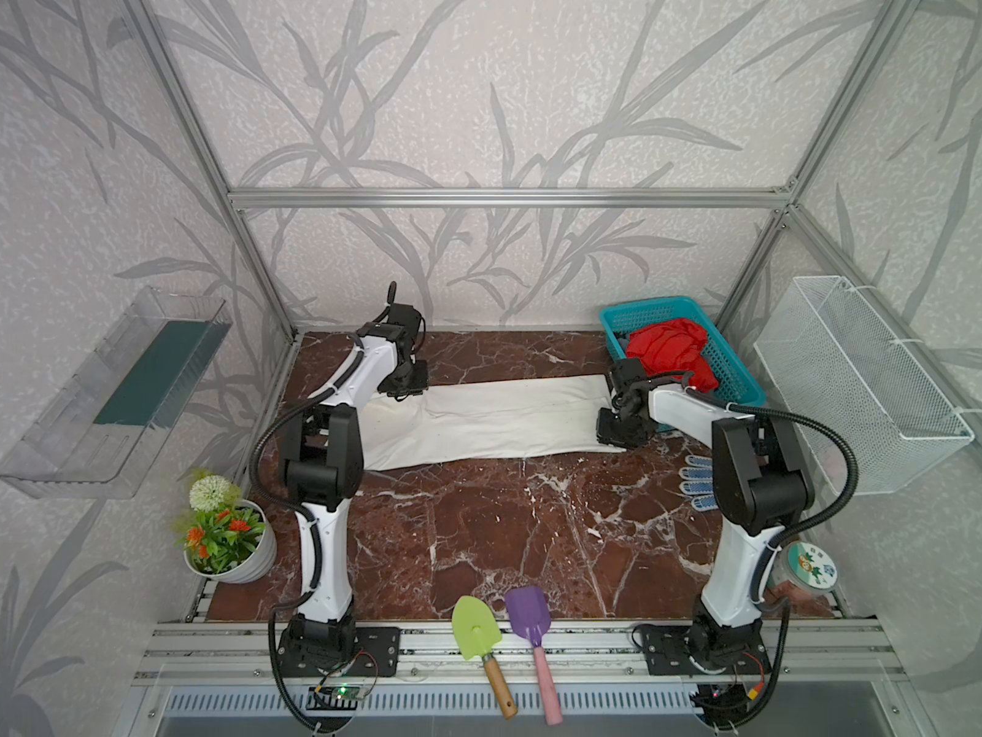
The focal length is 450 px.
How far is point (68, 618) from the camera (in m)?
0.62
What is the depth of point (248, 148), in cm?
90.6
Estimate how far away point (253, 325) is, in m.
1.12
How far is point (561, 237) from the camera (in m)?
1.08
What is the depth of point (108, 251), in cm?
69.0
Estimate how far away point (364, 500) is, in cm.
93.0
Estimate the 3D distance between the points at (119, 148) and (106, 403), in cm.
40.2
